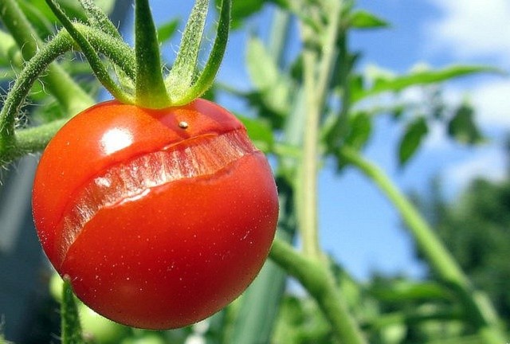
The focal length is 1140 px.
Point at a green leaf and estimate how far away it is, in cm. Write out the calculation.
Position in the image: (421, 78)
Opposite edges: (353, 97), (500, 70)
Apparent size = sqrt((500 - 353)**2 + (97 - 70)**2) = 149 px
True size ~ 6.5 cm
Depth = focal length * true size / apparent size = 1140 * 6.5 / 149 = 49.7 cm
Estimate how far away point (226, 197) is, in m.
0.252
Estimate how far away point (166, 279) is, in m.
0.248
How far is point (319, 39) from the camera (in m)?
0.484
